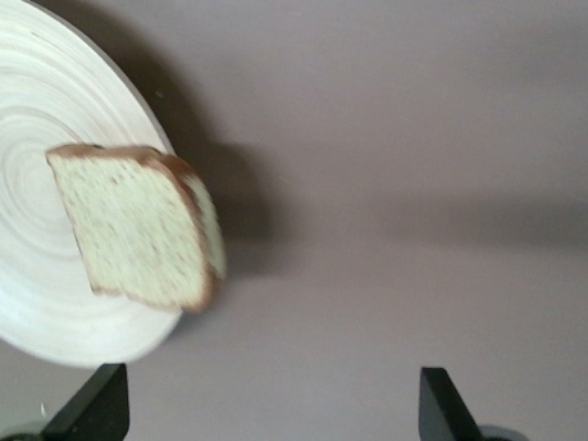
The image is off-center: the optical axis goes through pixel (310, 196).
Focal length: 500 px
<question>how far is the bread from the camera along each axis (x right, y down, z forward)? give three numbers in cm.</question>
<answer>(-10.9, 0.5, 31.3)</answer>
